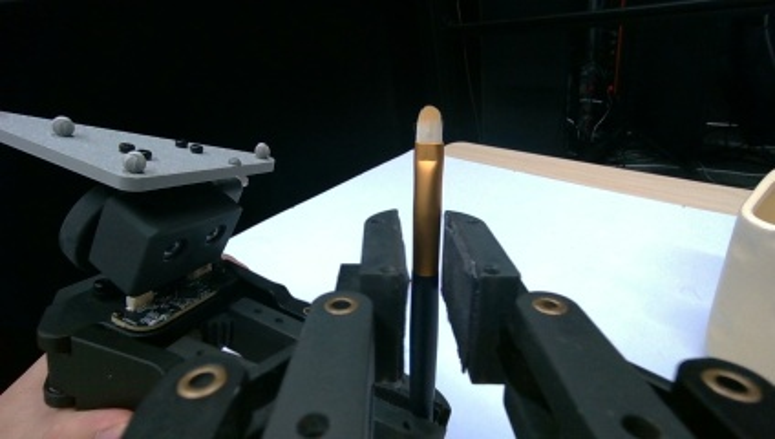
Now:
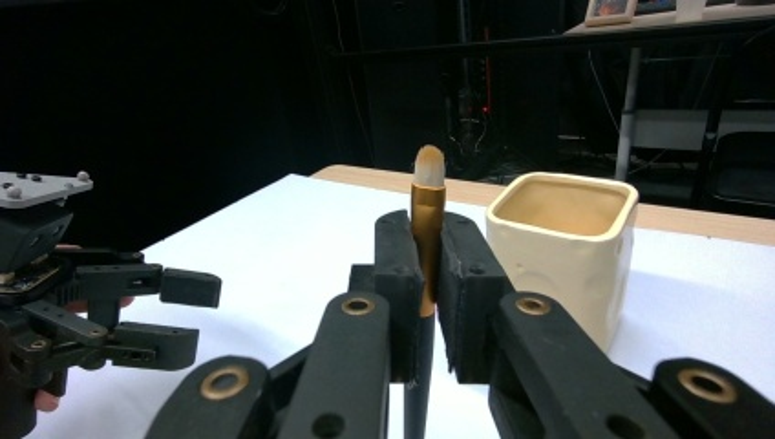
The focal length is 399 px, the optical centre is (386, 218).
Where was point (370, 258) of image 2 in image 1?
[518, 249]
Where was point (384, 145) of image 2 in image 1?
[493, 124]
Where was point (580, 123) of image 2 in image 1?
[733, 107]
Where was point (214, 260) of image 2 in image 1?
[345, 233]
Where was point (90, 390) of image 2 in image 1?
hidden
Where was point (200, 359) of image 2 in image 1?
hidden
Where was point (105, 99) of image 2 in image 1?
[235, 69]
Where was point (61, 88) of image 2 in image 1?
[201, 58]
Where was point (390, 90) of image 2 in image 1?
[506, 65]
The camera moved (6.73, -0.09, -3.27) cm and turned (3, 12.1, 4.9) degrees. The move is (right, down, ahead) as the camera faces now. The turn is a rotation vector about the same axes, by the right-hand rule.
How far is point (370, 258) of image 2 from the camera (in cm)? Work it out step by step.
Match in image 1: (518, 249)
Lens distortion: small
Without the rotation = (518, 249) rotated by (-3, -12.1, -4.9) degrees = (433, 261)
Disparity in x = 433 - 370 = 63 px
Pixels from centre = 433 - 386 = 47 px
Depth = (focal length * move right - pixels from centre * move ahead) / disparity = (399 * 6.73 - 47 * (-3.27)) / 63 = (2685.27 - (-153.69)) / 63 = 2838.96 / 63 = 45.1 cm
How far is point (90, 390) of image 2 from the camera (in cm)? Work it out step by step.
Match in image 1: hidden, so can't triangulate
Depth by eye ~ 33.4 cm
